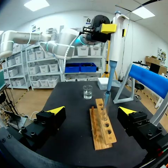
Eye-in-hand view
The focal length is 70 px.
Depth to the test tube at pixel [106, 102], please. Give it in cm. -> 21.0 cm from the camera.
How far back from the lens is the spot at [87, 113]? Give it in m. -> Roughly 0.398 m.
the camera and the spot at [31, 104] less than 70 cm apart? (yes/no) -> No.
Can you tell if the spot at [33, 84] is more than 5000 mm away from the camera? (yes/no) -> No.
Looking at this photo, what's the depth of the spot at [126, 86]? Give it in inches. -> 89.3 in, roughly.
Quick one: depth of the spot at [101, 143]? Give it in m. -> Its depth is about 0.214 m.
